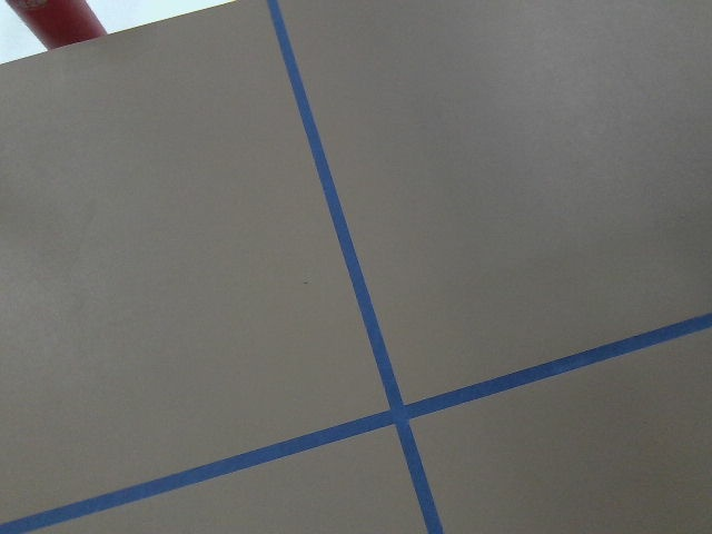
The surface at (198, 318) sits 395 mm from the camera.
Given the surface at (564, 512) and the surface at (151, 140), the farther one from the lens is the surface at (151, 140).
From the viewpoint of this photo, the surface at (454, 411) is 368 mm away.
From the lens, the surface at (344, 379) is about 377 mm away.
